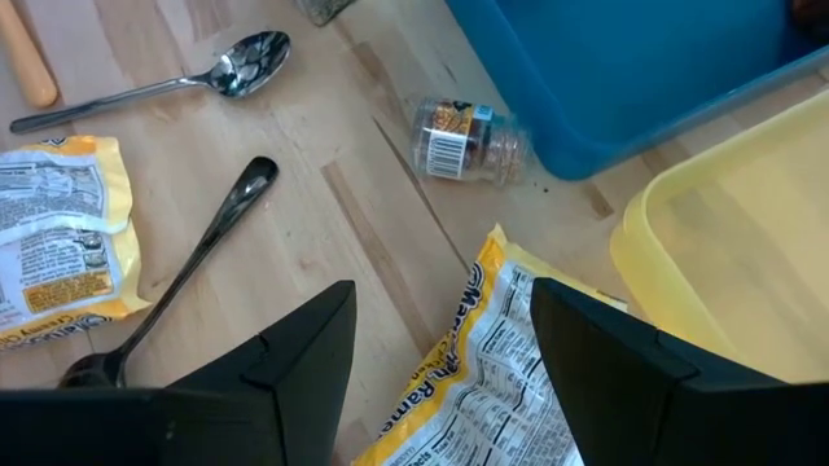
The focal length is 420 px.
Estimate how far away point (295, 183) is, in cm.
25.5
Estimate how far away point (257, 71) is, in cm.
26.2
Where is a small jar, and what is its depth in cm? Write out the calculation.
Pixel: (470, 143)
Endpoints: (413, 134), (530, 150)
Size in the image = √((530 - 413)² + (150 - 134)²) = 118 px
Real size ≈ 5.9 cm
Distance = focal length · real size / size in the image = 420 · 5.9 / 118 = 21.0 cm
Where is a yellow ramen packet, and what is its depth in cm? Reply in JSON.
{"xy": [479, 416], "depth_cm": 17.0}
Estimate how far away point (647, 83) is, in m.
0.248
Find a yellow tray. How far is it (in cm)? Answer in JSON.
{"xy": [720, 238], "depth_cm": 22.4}
